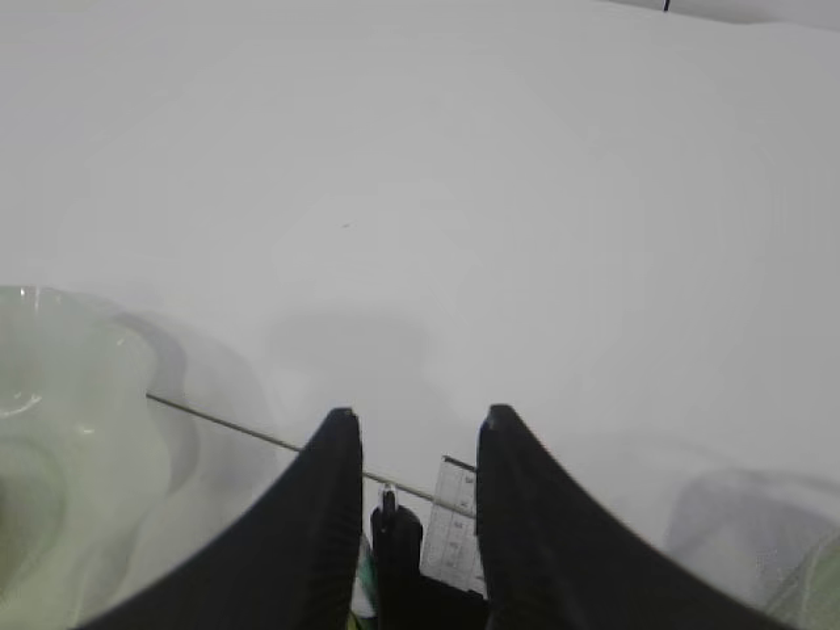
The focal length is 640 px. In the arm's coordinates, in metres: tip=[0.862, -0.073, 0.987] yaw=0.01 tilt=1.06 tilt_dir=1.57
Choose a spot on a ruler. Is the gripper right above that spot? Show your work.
Ruler: at (450, 561)
Where the gripper would land: (407, 556)
Gap right in the image ≈ 0.013 m
Gap up in the image ≈ 0.001 m
Image right, in the arm's axes = (cos(yaw), sin(yaw)) = (cos(0.01), sin(0.01)) = (1.000, 0.010)
Image up, in the arm's axes = (-sin(yaw), cos(yaw)) = (-0.010, 1.000)
Move = gap right × image right + gap up × image up = 0.013 × (1.000, 0.010) + 0.001 × (-0.010, 1.000) = (0.013, 0.001) m
New position = tip + move = (0.862, -0.073) + (0.013, 0.001) = (0.875, -0.072) m
Length of the move = √(0.013² + 0.001²) = 0.013 m
Lined up (within 0.02 m)? 0.013 < 0.02, so yes
